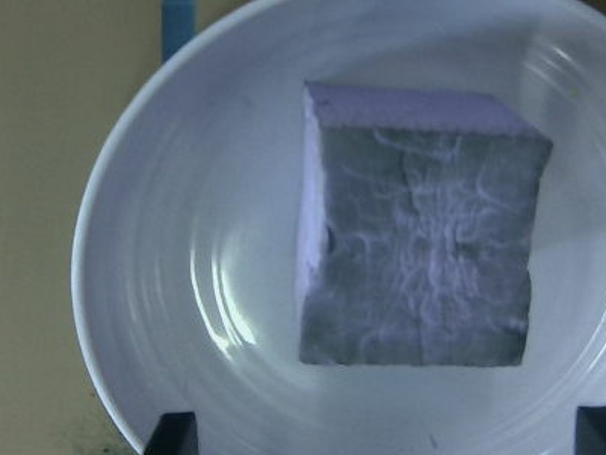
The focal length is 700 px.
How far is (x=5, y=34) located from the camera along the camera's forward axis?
0.693 feet

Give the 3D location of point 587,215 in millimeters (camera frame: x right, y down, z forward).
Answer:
(95, -4, 229)

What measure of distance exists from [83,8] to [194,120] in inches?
1.88

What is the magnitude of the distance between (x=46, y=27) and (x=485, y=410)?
198mm

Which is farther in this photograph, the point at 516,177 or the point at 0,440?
the point at 0,440

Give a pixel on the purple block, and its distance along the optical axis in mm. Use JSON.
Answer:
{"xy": [423, 225], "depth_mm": 169}

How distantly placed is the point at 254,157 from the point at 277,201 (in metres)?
0.02

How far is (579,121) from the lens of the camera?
21.4 centimetres

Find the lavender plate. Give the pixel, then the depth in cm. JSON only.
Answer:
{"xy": [188, 316], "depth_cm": 23.9}

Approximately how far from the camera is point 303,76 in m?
0.21

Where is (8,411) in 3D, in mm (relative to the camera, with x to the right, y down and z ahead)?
(-106, 66, 260)

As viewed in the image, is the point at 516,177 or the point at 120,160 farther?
the point at 120,160

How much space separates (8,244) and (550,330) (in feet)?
0.62

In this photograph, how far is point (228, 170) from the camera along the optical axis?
0.726 feet

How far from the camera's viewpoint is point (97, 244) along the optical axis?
0.21 meters

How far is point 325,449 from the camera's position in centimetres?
26.0

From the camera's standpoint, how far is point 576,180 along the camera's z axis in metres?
0.23

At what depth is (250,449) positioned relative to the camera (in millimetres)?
254

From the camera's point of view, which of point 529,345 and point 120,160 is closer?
point 120,160
